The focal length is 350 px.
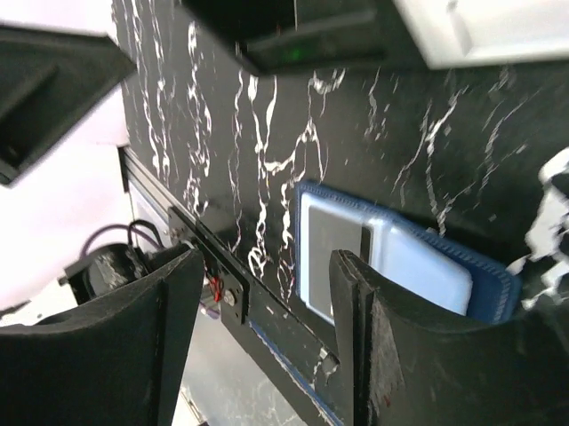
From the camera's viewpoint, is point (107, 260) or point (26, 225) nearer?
point (107, 260)

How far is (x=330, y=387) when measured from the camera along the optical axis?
315 millimetres

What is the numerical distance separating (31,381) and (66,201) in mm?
656

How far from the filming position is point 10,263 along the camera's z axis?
0.59 meters

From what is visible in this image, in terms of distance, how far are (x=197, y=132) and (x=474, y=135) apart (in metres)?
0.29

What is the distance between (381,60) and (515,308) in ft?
0.43

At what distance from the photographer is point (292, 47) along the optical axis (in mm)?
175

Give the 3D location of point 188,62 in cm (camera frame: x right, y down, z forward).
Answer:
(-9.8, -15.6, 35.1)

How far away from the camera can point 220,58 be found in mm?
303

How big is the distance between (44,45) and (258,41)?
0.10m

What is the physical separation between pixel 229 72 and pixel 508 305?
0.866 ft

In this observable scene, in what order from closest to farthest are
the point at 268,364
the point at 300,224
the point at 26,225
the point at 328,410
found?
the point at 300,224, the point at 328,410, the point at 268,364, the point at 26,225

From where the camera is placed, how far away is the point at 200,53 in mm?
328

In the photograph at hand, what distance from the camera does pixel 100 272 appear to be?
1.194 ft

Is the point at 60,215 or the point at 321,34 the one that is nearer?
the point at 321,34

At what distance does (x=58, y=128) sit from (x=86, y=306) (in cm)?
12.8

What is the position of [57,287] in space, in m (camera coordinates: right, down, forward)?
(-0.238, 0.075, 0.362)

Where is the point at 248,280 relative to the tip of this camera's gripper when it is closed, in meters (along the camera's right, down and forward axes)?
(-0.033, 0.055, 0.240)

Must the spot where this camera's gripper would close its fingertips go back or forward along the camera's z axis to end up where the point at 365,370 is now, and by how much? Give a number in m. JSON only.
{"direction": "back", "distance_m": 0.058}

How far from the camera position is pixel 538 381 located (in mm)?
37

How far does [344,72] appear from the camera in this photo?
20.6cm

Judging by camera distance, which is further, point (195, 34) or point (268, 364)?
point (268, 364)

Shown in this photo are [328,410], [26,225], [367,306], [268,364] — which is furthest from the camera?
[26,225]

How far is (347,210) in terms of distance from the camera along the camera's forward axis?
0.728ft

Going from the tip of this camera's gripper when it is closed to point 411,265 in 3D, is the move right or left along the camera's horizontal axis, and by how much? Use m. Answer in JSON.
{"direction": "right", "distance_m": 0.076}

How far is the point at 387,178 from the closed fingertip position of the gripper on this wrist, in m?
0.10

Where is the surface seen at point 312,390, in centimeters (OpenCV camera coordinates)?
(2.7, 17.1, 34.1)
